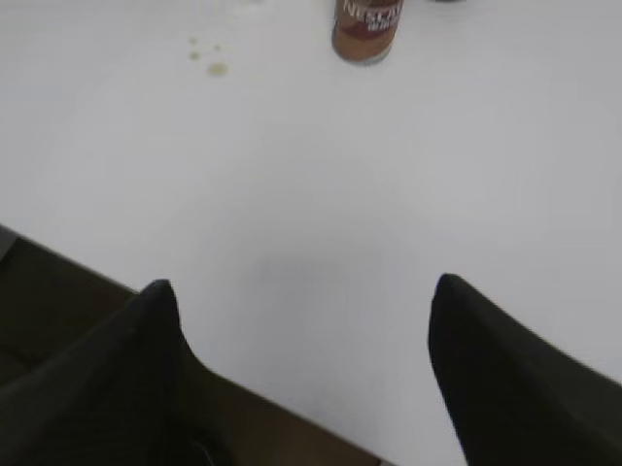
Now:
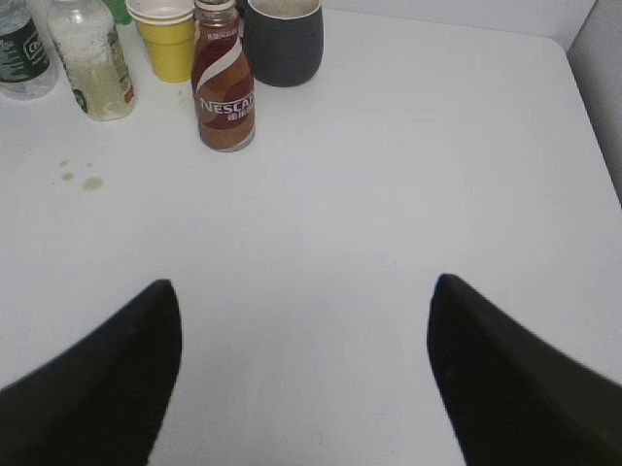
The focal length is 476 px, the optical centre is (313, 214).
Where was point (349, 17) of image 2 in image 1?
out of view
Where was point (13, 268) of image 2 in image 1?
[132, 135]
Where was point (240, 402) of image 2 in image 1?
[310, 322]
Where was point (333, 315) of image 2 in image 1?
[423, 266]
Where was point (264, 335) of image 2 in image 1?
[348, 266]
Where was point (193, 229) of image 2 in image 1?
[304, 140]
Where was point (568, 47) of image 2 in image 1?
out of view
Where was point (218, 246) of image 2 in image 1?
[324, 163]
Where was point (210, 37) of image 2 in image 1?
out of view
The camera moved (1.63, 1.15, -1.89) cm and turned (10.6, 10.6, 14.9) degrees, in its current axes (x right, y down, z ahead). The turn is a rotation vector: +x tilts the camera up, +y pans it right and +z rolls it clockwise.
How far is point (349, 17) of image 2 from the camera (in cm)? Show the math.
Match in image 1: out of view, so can't triangulate
Depth ≈ 63.6 cm
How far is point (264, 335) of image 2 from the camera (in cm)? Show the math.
Match in image 1: (348, 266)
Lens distortion: small
With the camera's turn undone = (348, 266) rotated by (-10.6, -10.6, -14.9) degrees = (285, 358)
Disparity in y = 358 - 335 = 23 px
Pixels from centre = 358 - 214 = 144 px
Depth = (focal length × move down - pixels from centre × move ahead) / disparity = (476 × 1.15 - 144 × (-1.89)) / 23 = (547.4 - (-272.16)) / 23 = 819.56 / 23 = 35.6 cm
